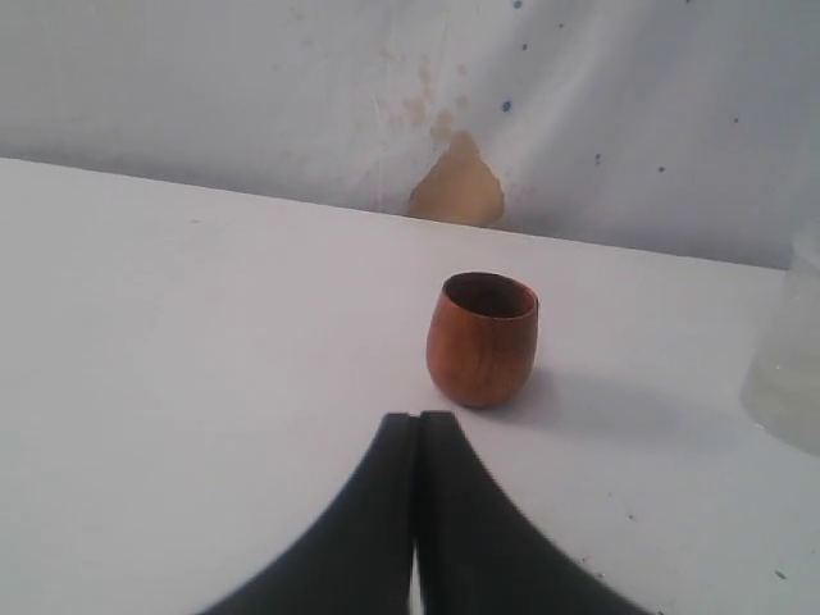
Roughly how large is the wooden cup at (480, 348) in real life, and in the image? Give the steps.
True size ≈ 9.4 cm
Endpoints: (471, 406), (493, 274)
Size in the image = sqrt((493 - 471)^2 + (406 - 274)^2) = 134 px
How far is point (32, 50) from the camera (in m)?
0.73
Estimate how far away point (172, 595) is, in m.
0.30
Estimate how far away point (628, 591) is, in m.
0.33
